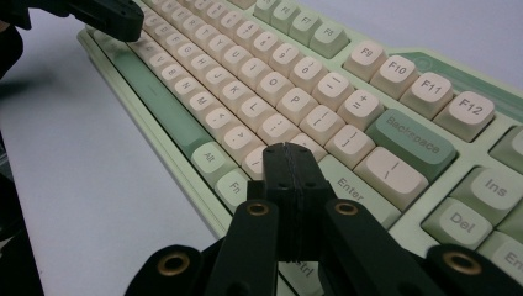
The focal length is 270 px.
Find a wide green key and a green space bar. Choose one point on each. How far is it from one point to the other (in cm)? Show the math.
Wide green key: at (396, 132), depth ≈ 12.4 cm
Green space bar: at (185, 132), depth ≈ 15.4 cm
Difference in the image plane ≈ 10.6 cm
Depth difference = 15.4 − 12.4 = 3.0 cm
Straight-line distance = √(difference in the image plane² + depth difference²) = √(10.6² + 3.0²) = 11.0 cm
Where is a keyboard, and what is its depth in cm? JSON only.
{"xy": [246, 75], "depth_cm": 16.6}
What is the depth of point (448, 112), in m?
0.123
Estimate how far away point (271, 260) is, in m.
0.052
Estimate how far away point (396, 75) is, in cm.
13.7
